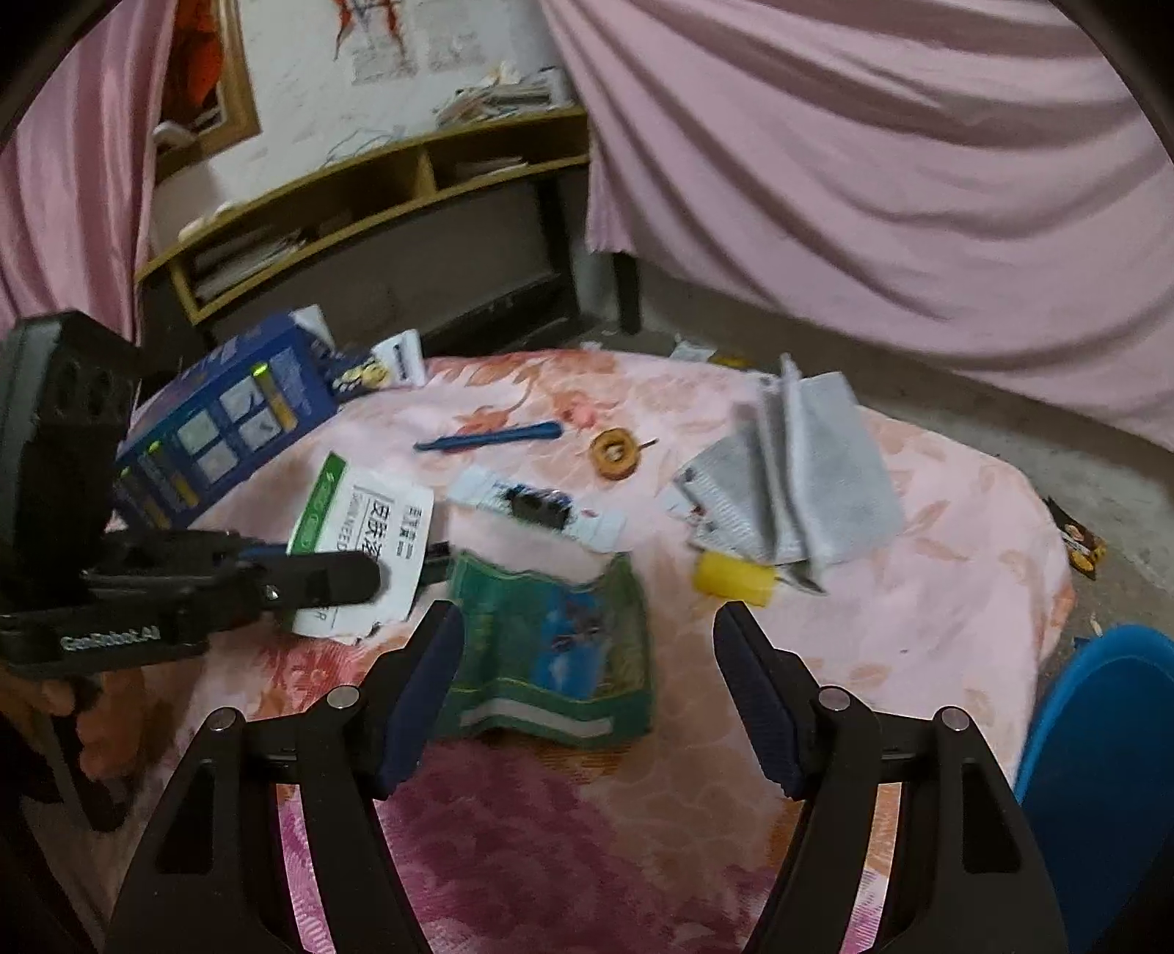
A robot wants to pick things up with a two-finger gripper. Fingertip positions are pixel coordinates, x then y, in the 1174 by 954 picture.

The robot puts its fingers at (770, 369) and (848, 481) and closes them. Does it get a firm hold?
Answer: No

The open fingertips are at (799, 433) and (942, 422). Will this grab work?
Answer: No

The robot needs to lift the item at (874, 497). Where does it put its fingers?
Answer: [[684, 438], [869, 417]]

